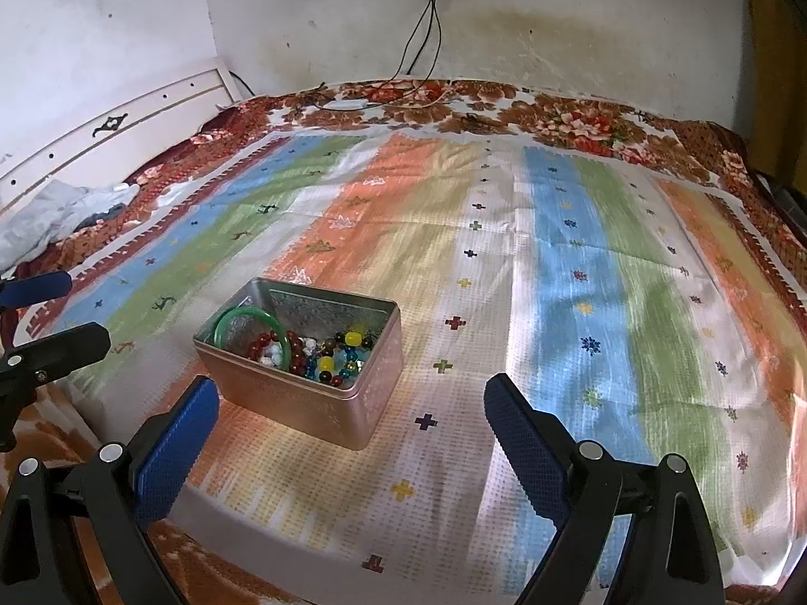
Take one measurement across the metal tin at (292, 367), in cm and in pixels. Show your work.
True size: about 11.2 cm
Opposite edges: (274, 419), (321, 288)
Size in pixels = sqrt((321 - 274)^2 + (419 - 288)^2) = 139 px
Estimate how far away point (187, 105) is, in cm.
104.9
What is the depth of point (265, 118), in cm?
104.3
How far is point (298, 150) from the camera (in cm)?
78.3
